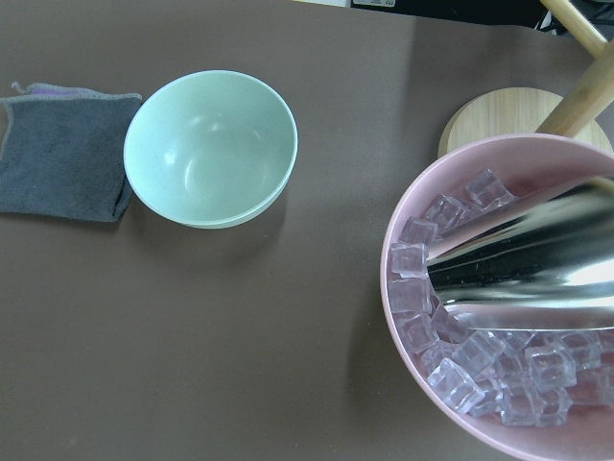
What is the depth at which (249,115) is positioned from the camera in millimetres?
377

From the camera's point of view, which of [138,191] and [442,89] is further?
[442,89]

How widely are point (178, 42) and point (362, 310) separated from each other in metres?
0.316

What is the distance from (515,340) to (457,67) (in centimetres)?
26.6

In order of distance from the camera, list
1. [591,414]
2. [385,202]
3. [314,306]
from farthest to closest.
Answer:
1. [385,202]
2. [314,306]
3. [591,414]

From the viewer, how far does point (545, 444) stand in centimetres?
25.5

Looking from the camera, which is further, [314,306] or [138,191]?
[314,306]

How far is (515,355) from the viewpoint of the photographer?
0.930 feet

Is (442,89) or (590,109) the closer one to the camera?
(590,109)

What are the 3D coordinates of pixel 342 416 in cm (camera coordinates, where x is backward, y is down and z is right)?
(-32.8, 13.8, 2.6)

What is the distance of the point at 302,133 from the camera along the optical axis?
0.406m

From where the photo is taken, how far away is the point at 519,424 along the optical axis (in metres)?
0.274

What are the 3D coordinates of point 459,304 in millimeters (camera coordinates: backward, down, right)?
(-276, 47, 94)

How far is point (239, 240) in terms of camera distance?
374 millimetres

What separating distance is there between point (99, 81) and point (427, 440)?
42.8 centimetres

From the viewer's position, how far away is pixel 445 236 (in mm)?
297

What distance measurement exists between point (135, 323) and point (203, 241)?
84 mm

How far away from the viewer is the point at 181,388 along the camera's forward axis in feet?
1.107

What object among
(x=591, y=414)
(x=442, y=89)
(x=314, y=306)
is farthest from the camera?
(x=442, y=89)

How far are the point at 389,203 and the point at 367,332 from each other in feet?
0.365

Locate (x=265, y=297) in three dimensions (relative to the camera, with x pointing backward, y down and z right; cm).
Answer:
(-35.8, 5.5, -3.5)

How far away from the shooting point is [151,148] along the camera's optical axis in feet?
1.178

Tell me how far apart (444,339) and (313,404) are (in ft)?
0.370
